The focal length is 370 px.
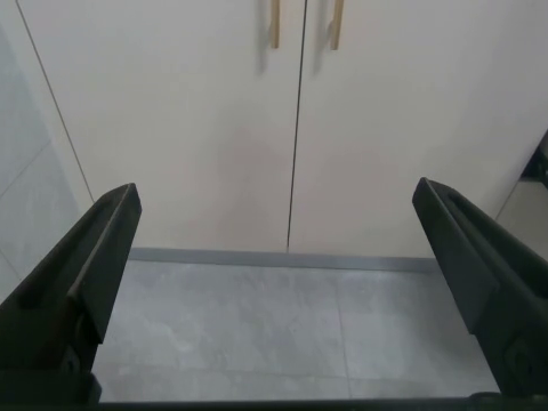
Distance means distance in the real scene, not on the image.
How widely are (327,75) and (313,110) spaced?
62 mm

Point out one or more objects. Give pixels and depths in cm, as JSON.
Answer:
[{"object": "cabinet doors", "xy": [228, 126], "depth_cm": 64.4}]

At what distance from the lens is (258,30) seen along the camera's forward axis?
53.7 centimetres

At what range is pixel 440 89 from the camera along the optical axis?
1.985ft

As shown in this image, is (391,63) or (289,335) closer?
(391,63)

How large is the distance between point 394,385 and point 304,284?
0.983 feet

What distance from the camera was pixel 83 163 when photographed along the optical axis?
0.689 meters

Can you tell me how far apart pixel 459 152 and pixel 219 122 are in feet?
1.431

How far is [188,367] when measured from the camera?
2.613 ft

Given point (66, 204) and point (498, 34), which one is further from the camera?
point (66, 204)

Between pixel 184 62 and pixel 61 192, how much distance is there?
0.356 meters

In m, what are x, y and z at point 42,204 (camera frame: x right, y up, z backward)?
(-0.409, 0.001, -0.627)

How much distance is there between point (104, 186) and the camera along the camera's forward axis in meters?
0.726

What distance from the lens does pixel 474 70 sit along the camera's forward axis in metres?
0.583

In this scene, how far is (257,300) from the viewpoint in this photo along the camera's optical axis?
915mm

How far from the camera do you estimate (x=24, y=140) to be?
57.1 centimetres

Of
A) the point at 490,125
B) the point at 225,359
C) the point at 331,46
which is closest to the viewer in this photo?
the point at 331,46

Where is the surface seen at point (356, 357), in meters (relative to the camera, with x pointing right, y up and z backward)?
(0.184, -0.340, -0.829)
